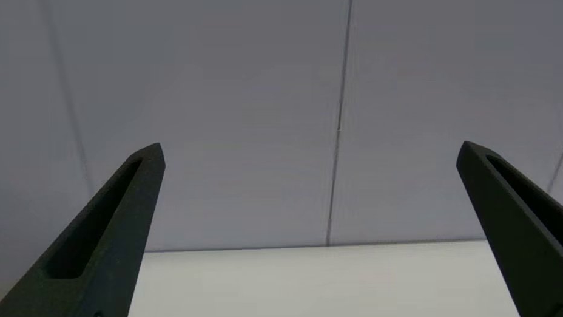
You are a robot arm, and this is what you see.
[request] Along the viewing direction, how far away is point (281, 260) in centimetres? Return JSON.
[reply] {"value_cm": 69.0}
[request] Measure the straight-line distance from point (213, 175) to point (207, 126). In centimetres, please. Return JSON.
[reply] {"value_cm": 8.7}
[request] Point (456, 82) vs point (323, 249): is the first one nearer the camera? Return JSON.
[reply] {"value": true}
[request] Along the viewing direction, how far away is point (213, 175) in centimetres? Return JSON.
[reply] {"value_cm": 63.3}
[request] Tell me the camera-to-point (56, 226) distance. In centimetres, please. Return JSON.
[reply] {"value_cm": 64.9}
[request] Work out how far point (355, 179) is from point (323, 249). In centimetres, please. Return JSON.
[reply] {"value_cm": 15.0}
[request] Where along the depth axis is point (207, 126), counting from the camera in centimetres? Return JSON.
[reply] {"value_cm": 59.0}
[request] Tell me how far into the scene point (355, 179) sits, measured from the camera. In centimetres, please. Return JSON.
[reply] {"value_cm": 66.4}
